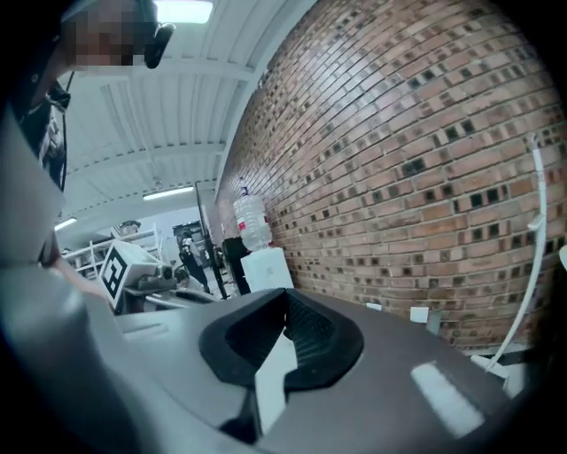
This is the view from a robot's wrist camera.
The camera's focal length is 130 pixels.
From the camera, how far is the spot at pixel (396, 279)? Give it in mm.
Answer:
501 mm
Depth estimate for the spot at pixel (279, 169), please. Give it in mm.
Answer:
1030 mm
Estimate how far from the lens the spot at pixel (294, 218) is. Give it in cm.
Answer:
101.7 cm
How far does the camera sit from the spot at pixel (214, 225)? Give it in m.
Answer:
4.027 m
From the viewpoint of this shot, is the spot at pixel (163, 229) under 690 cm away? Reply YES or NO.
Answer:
YES
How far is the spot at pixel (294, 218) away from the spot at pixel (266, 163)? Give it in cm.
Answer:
59.0 cm
